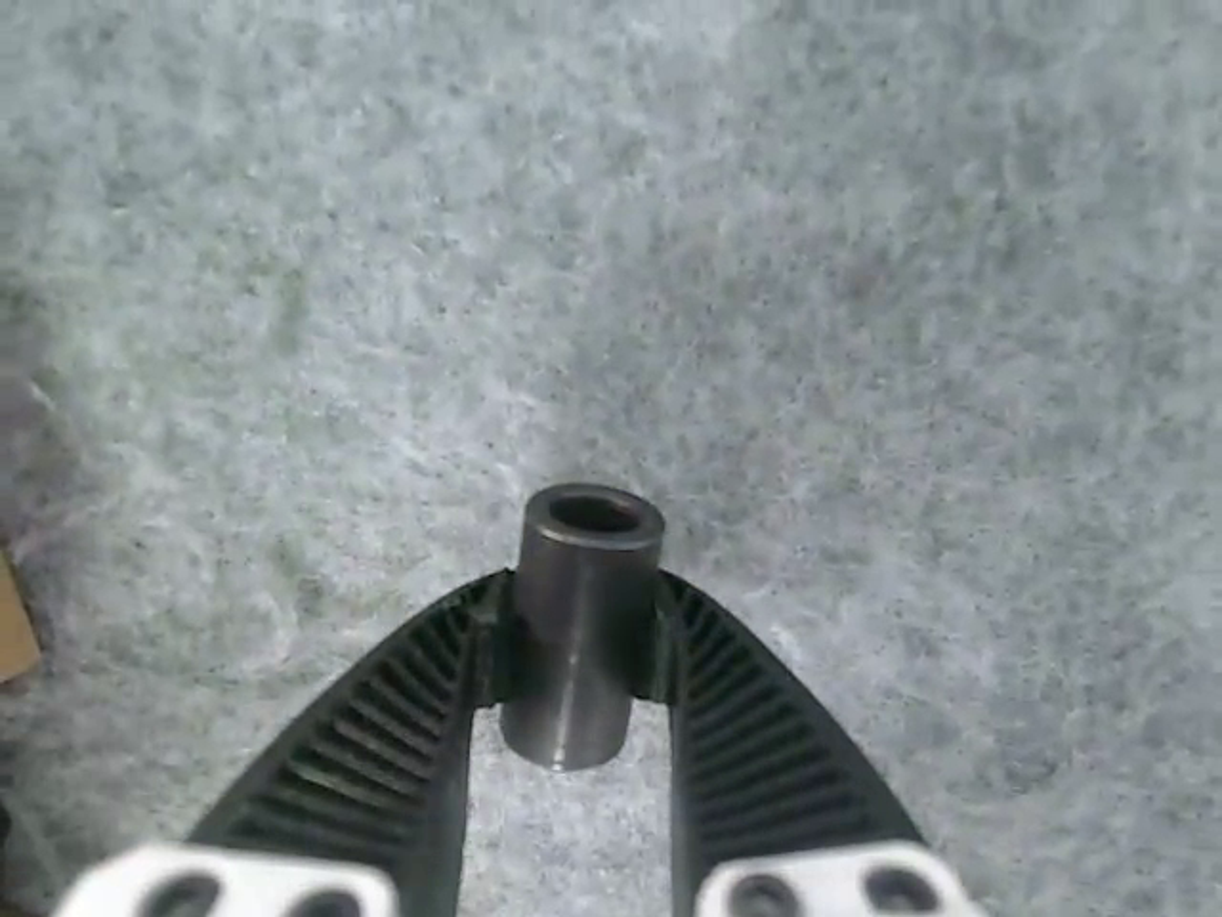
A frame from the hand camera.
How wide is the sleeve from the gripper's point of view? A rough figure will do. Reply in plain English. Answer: The true width of the sleeve is 0.02 m.
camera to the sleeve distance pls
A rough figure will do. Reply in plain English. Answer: The range from the camera to the sleeve is 0.12 m.
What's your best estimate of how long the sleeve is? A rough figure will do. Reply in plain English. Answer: Measured along its longest side, the sleeve is about 0.04 m.
